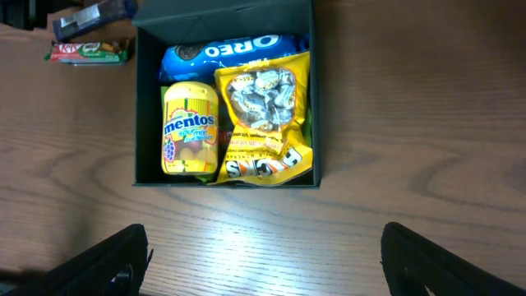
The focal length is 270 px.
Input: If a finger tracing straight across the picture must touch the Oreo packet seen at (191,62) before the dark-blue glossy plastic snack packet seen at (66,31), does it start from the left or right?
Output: right
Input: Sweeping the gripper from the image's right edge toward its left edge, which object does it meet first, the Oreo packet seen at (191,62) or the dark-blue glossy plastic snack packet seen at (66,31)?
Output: the Oreo packet
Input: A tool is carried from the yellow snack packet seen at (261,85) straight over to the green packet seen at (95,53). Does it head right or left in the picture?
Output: left
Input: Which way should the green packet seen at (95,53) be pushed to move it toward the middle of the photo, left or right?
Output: right
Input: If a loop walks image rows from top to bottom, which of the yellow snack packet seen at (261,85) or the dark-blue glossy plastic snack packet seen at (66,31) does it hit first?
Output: the dark-blue glossy plastic snack packet
